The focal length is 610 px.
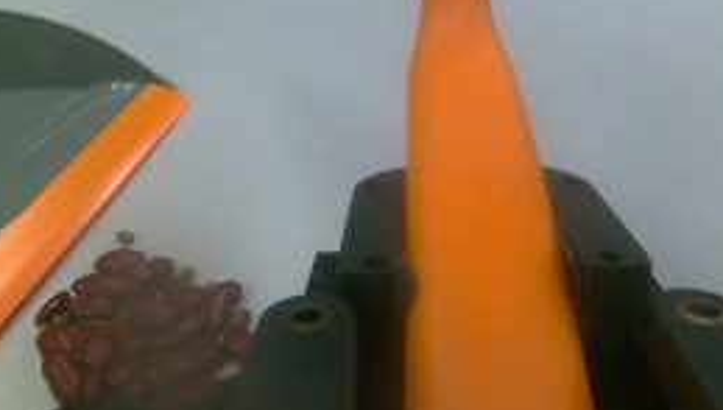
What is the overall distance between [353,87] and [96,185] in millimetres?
96

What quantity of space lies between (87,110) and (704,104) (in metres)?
0.225

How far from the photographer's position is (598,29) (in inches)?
9.69

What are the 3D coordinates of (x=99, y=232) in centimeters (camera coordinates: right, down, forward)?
(-8.0, 0.8, 19.4)

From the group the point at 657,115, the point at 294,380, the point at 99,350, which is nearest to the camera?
the point at 294,380

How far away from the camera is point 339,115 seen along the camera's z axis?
22.2cm

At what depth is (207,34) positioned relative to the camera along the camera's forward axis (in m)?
0.273

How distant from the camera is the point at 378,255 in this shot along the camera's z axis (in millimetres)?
82

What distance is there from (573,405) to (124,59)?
0.773 ft

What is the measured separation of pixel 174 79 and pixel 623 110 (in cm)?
17.5

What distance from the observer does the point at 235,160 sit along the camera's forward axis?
0.692ft

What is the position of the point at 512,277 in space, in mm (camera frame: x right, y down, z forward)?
(20, 10, 80)

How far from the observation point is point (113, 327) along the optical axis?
0.543ft

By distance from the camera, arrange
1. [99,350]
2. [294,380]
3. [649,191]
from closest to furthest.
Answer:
[294,380]
[99,350]
[649,191]

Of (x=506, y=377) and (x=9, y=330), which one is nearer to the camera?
(x=506, y=377)

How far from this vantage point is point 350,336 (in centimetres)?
6.8

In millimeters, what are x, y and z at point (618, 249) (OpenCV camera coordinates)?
(34, 6, 77)

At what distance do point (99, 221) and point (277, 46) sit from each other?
0.354 ft

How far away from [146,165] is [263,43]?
82mm

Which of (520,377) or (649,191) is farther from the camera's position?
(649,191)

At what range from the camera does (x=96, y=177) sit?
0.207 meters

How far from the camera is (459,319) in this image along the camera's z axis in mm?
77

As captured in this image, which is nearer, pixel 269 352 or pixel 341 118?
pixel 269 352
